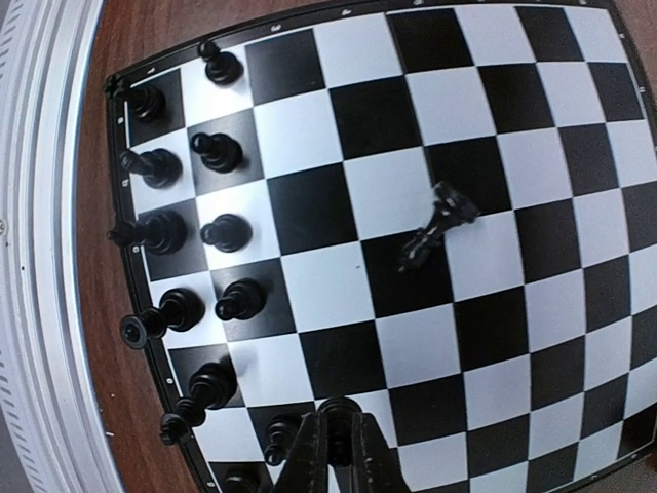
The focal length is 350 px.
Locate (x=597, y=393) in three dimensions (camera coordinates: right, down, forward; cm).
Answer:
(13.3, 7.6, 13.0)

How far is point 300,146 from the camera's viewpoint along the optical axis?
0.440ft

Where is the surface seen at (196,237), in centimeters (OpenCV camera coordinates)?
(-5.8, -0.2, 13.9)

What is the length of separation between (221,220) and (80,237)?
0.105 meters

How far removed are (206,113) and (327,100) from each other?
0.052 m

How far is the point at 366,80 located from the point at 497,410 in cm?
15.4

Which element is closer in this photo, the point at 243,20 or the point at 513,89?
the point at 513,89

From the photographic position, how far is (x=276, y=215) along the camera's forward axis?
0.136m

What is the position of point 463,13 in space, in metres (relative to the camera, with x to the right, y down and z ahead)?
(0.059, -0.104, 0.126)

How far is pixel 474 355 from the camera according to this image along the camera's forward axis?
0.436 feet

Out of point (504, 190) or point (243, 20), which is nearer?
point (504, 190)

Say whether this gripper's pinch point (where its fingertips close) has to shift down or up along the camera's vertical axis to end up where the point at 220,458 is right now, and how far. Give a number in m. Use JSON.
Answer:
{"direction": "down", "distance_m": 0.052}

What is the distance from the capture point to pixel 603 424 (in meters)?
0.130

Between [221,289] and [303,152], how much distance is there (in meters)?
0.065

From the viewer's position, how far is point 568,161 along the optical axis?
0.126 m

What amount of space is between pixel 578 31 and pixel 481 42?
6.0cm

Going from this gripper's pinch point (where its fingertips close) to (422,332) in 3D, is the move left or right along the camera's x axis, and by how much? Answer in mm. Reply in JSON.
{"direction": "right", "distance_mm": 34}

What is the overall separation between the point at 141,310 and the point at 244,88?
110 mm

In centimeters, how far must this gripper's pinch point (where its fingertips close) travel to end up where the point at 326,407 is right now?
1.0

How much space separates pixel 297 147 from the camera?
0.440ft

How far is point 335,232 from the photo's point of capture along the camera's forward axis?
13.5 centimetres

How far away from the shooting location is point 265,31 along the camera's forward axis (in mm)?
133

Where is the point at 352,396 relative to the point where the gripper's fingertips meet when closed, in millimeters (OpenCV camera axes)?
(6, 10, 45)

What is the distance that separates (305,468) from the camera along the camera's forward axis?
0.064 metres
